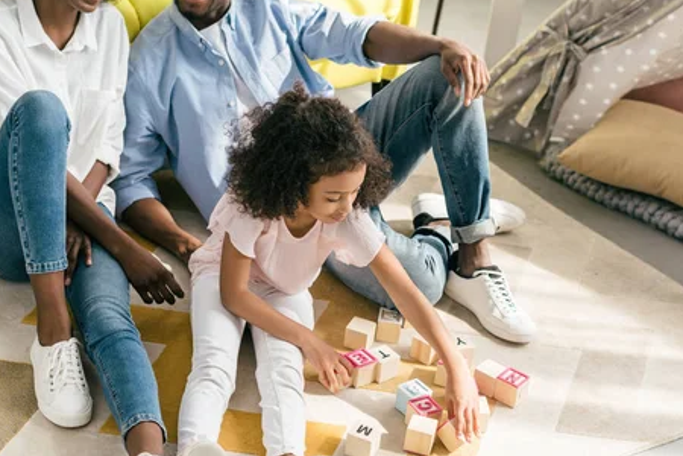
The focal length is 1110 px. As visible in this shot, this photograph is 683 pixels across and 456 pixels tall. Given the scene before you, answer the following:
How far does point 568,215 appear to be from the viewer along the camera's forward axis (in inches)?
103

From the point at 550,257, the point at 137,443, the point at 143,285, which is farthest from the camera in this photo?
the point at 550,257

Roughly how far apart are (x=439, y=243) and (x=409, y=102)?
1.01ft

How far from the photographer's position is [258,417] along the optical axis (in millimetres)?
1833

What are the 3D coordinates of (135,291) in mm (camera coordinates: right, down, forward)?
(-380, 117, 2072)

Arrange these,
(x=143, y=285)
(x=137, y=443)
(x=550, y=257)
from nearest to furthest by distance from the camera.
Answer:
1. (x=137, y=443)
2. (x=143, y=285)
3. (x=550, y=257)

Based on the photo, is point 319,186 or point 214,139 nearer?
point 319,186

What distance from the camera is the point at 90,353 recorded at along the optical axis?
1.80 m

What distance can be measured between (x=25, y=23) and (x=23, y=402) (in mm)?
657

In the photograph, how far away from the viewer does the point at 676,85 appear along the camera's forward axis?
115 inches

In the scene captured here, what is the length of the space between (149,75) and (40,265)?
57cm

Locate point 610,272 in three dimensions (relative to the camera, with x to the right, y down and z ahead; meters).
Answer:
(0.58, 0.10, 2.39)

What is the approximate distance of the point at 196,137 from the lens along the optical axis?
87.5 inches

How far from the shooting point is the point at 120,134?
213 centimetres

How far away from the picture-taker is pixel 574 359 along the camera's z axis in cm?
208

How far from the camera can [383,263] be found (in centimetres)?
184

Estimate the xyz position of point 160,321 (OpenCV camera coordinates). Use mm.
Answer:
(-334, 172, 2064)

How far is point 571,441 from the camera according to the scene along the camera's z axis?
6.08ft

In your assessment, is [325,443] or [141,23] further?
[141,23]

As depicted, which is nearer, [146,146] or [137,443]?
[137,443]

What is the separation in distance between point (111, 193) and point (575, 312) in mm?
944

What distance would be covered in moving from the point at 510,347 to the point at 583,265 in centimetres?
39

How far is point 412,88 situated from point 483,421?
66cm
